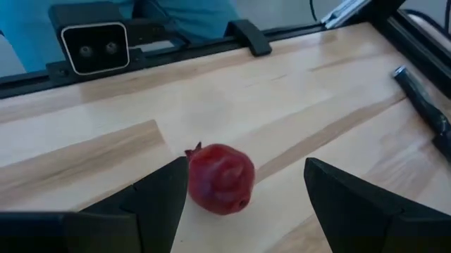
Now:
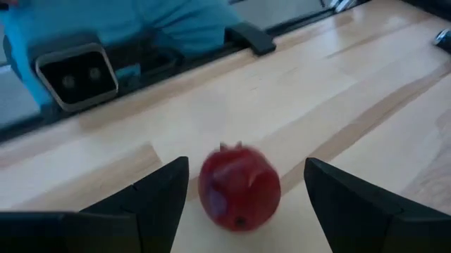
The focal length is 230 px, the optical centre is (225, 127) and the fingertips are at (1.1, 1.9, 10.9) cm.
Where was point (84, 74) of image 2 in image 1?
[102, 47]
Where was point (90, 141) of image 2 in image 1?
[97, 108]
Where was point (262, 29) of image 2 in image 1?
[261, 31]
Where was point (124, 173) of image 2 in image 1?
[128, 144]
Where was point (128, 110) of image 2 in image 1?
[135, 86]
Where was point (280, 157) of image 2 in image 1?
[258, 151]
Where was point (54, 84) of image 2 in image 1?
[71, 52]
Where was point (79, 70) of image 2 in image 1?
[98, 43]
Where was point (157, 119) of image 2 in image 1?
[160, 98]
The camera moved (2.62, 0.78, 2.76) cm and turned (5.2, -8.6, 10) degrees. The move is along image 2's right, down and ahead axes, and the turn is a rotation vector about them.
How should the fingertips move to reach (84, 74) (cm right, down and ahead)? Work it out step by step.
Match in image 1: (102, 47)
Lens distortion: small
Corrected for the turn = (102, 47) rotated by (-5.2, 8.6, -10) degrees = (136, 92)
Shift in x = 136 − 84 = 52 px
Pixels from centre = 136 − 225 = -89 px
Depth = (focal length × move right − pixels from centre × move ahead) ÷ shift = (230 × 2.62 − (-89) × 2.76) ÷ 52 = (602.6 − (-245.64)) ÷ 52 = 848.24 ÷ 52 = 16.3 cm
Right of the camera = (x − centre x) × depth ÷ focal length = (84 − 225) × 16.3 ÷ 230 = -10.0 cm
Down from the camera = (y − centre y) × depth ÷ focal length = (74 − 127) × 16.3 ÷ 230 = -3.8 cm
From the fingertips = (right, down, depth) − fingertips = (-10.0, -3.8, 16.3) − (1.1, 1.9, 10.9) = (-11.1, -5.7, 5.4) cm
Would the fingertips close on that exact spot? no
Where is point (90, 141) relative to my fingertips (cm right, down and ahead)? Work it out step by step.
Match in image 1: (97, 108)
Lens distortion: small
Corrected for the turn = (97, 108) rotated by (-5.2, 8.6, -10) degrees = (139, 148)
Shift in x = 139 − 90 = 49 px
Pixels from centre = 139 − 225 = -86 px
Depth = (focal length × move right − pixels from centre × move ahead) ÷ shift = (230 × 2.62 − (-86) × 2.76) ÷ 49 = (602.6 − (-237.36)) ÷ 49 = 839.96 ÷ 49 = 17.1 cm
Right of the camera ≈ -10.2 cm
Down from the camera ≈ 1.1 cm
From the fingertips = (right, down, depth) − fingertips = (-10.2, 1.1, 17.1) − (1.1, 1.9, 10.9) = (-11.3, -0.8, 6.2) cm
Would the fingertips close on that exact spot? no
